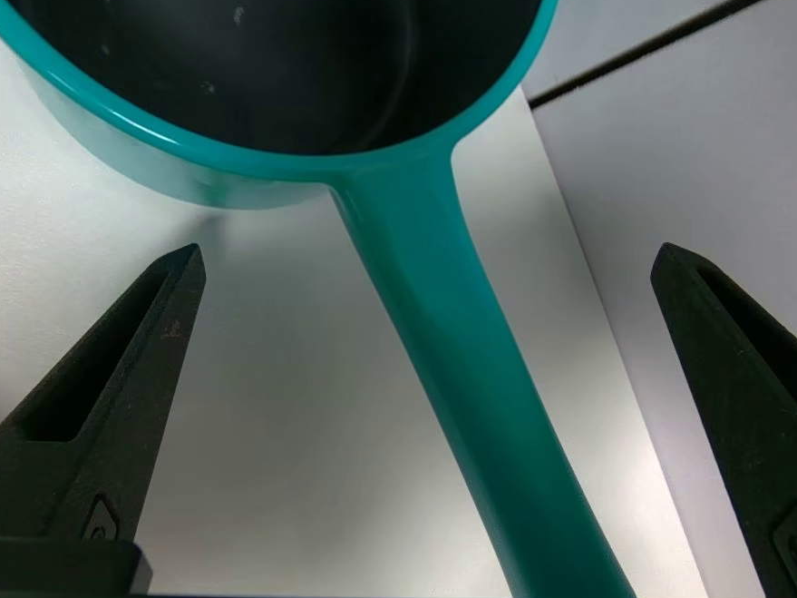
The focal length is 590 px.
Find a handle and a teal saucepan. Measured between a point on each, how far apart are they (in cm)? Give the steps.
Handle: at (401, 210), depth ≈ 10.6 cm
Teal saucepan: at (259, 73), depth ≈ 16.1 cm
Offset in the image plane ≈ 5.8 cm
Depth offset = 16.1 - 10.6 = 5.5 cm
Distance = √(offset in the image plane² + depth offset²) = √(5.8² + 5.5²) = 8.0 cm
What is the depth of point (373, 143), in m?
0.168
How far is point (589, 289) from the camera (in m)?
0.206
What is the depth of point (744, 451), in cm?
8.5
